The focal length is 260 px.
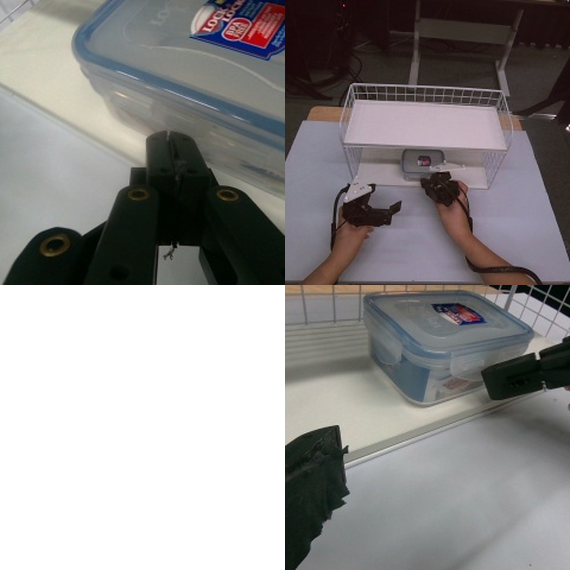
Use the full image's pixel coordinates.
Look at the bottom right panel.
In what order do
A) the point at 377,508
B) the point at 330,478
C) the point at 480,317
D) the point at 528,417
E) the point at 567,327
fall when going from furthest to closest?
the point at 567,327, the point at 528,417, the point at 480,317, the point at 377,508, the point at 330,478

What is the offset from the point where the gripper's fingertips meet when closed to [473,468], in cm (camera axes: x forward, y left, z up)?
(6.9, -1.4, -2.3)

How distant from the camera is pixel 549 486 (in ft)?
0.594

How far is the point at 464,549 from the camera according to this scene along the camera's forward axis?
0.460 feet

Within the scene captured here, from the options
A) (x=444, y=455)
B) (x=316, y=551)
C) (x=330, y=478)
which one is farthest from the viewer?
(x=444, y=455)

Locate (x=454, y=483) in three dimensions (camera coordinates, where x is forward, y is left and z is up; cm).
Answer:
(16.9, -1.8, -3.7)

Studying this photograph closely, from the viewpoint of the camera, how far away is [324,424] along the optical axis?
0.546 ft

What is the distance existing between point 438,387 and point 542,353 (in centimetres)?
8.0

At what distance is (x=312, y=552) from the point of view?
12.7 centimetres

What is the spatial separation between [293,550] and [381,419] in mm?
119

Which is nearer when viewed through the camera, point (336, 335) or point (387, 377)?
point (387, 377)

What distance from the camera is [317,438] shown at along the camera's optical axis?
3.19 inches

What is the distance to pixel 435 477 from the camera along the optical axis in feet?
0.556

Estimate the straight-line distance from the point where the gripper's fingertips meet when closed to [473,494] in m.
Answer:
0.067

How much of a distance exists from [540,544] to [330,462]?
0.132 meters

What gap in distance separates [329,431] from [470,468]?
11.6 centimetres

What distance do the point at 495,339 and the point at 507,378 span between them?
3.3 cm

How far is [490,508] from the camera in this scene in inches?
6.31

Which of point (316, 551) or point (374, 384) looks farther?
point (374, 384)

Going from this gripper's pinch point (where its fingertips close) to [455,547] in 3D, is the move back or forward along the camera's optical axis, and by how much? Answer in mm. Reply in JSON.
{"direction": "forward", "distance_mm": 29}

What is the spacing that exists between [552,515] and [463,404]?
103 millimetres

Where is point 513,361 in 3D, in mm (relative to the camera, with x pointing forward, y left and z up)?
(175, -60, 46)

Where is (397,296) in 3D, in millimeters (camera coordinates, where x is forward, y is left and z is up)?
(201, 23, 102)

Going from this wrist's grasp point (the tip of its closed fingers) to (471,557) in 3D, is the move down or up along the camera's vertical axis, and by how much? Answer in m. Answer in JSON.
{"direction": "down", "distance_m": 0.064}

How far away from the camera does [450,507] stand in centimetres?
15.7

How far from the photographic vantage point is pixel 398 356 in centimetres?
17.9
